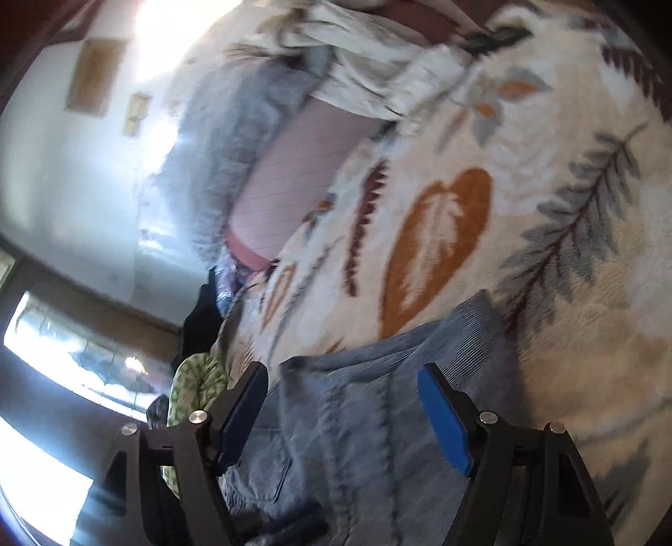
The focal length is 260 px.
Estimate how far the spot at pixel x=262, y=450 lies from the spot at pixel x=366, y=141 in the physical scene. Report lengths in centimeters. about 52.3 centimeters
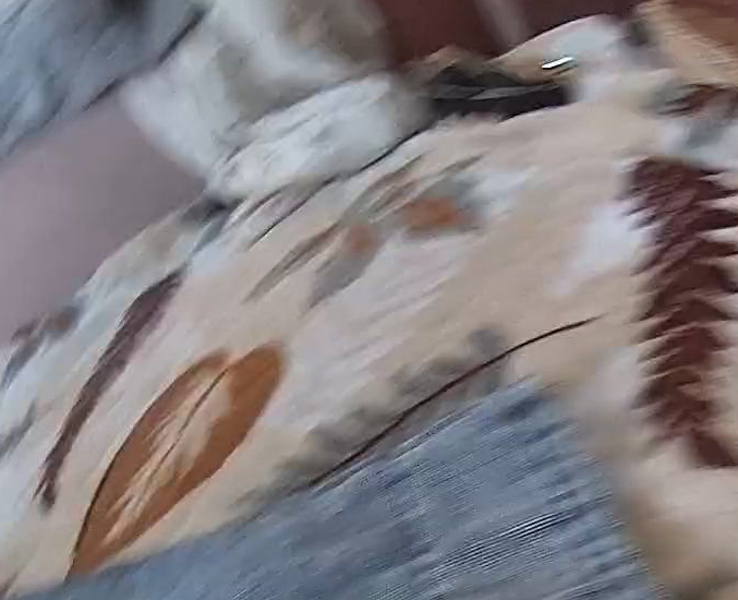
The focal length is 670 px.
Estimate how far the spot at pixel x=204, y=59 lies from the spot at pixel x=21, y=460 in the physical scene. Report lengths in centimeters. about 36.9 centimeters
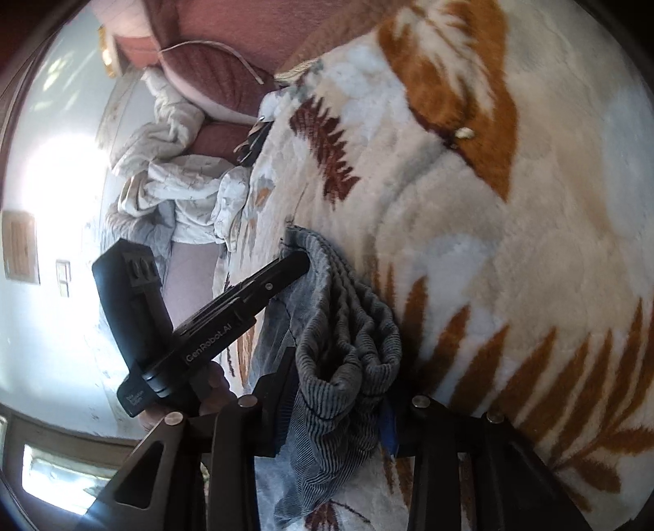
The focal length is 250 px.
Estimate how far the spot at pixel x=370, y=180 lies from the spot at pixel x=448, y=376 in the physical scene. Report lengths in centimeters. about 9.5 centimeters
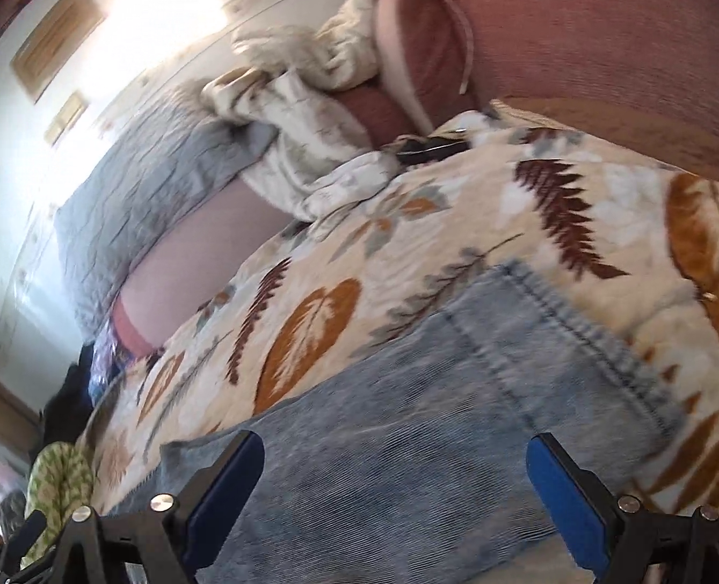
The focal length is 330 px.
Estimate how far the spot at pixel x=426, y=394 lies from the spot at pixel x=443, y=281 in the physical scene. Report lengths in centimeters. about 12.0 centimeters
